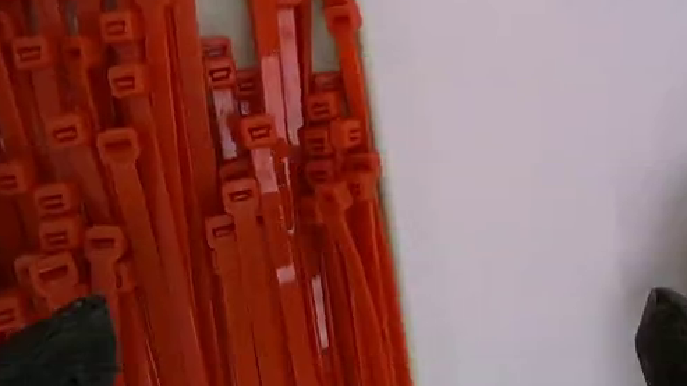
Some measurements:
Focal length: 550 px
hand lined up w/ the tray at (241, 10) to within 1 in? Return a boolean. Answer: false
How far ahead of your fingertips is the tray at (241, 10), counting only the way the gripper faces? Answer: ~9.0 cm
